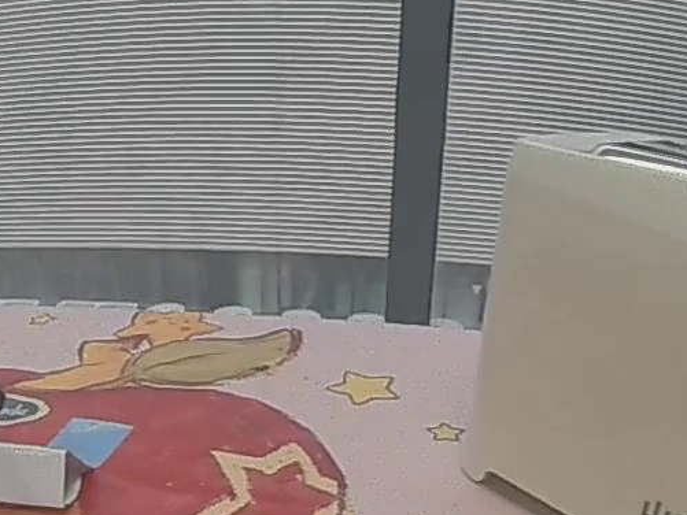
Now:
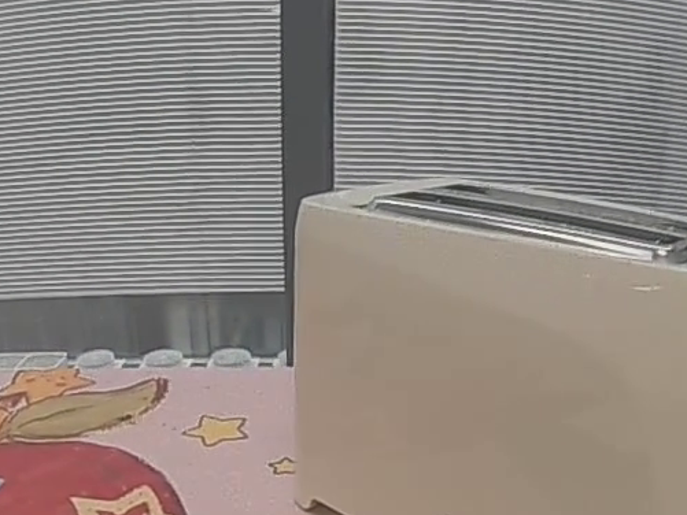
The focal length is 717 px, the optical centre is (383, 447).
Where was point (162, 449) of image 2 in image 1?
[307, 405]
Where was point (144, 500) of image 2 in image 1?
[295, 459]
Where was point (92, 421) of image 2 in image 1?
[225, 369]
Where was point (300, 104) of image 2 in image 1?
[419, 65]
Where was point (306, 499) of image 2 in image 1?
[477, 470]
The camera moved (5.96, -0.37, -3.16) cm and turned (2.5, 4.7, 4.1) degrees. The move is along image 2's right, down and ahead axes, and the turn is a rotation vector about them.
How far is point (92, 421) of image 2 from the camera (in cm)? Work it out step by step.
Same point in image 1: (225, 369)
Lens distortion: too large to triangulate
Estimated depth ≈ 47.5 cm
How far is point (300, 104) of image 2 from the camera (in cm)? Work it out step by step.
Same point in image 1: (419, 65)
Lens distortion: too large to triangulate
Estimated depth ≈ 102.1 cm
